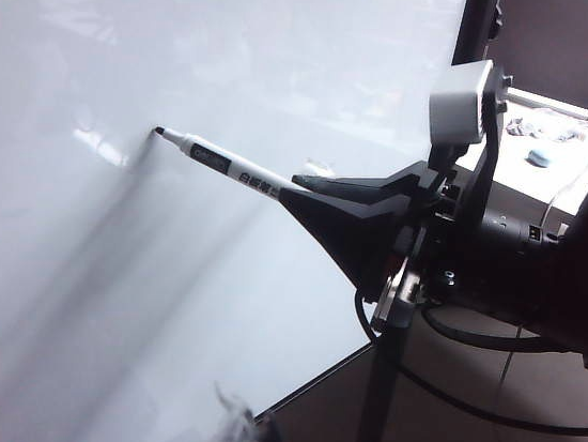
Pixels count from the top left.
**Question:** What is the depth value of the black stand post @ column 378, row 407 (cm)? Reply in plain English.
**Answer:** From where the picture was taken, the black stand post @ column 378, row 407 is about 81.4 centimeters away.

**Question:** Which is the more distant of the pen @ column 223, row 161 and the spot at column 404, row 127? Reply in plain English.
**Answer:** Of the pen @ column 223, row 161 and the spot at column 404, row 127, the more remote from the camera is the spot at column 404, row 127.

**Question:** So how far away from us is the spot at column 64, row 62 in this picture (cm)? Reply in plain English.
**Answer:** The spot at column 64, row 62 sits 27.3 centimeters from the camera.

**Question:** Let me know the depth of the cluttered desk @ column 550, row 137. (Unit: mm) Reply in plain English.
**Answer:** The camera is separated from the cluttered desk @ column 550, row 137 by 1288 millimeters.

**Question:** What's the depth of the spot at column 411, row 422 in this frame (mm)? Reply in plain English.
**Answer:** Along the camera's viewing axis, the spot at column 411, row 422 is 1406 millimeters out.

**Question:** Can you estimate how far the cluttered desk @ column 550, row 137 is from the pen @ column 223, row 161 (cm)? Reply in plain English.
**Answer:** Between the pen @ column 223, row 161 and the cluttered desk @ column 550, row 137, the distance is 123.4 centimeters.

